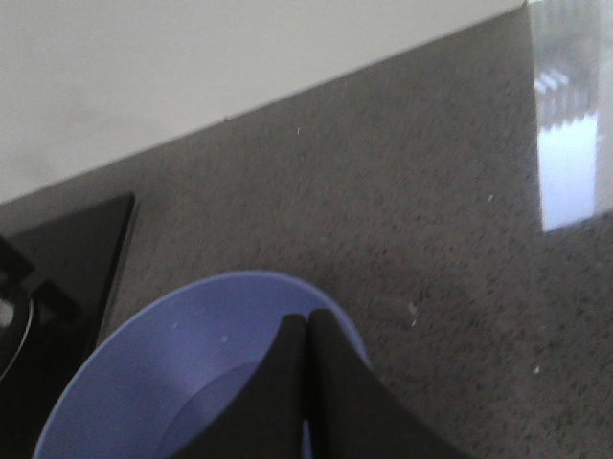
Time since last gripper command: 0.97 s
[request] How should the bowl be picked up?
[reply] Grip it gently by the rim.
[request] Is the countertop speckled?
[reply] Yes, the countertop has a speckled surface.
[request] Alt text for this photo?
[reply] A blue bowl sits on a dark speckled countertop beside a stove, with a gripper in the foreground.
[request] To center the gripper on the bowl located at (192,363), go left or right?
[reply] left
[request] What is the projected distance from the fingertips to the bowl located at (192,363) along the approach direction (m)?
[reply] about 0.120 m
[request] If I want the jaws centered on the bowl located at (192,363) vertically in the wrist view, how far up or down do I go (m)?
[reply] 0.097 m down
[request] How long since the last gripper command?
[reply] 0.97 s
